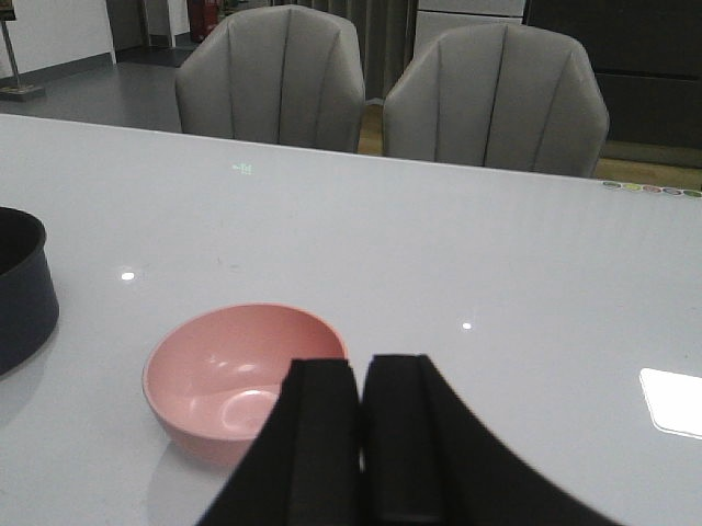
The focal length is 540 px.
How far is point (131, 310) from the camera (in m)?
0.503
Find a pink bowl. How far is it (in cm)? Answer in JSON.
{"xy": [244, 378], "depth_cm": 41.0}
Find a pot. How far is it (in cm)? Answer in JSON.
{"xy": [24, 288], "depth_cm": 41.2}
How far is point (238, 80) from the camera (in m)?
1.383
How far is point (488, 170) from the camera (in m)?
0.851
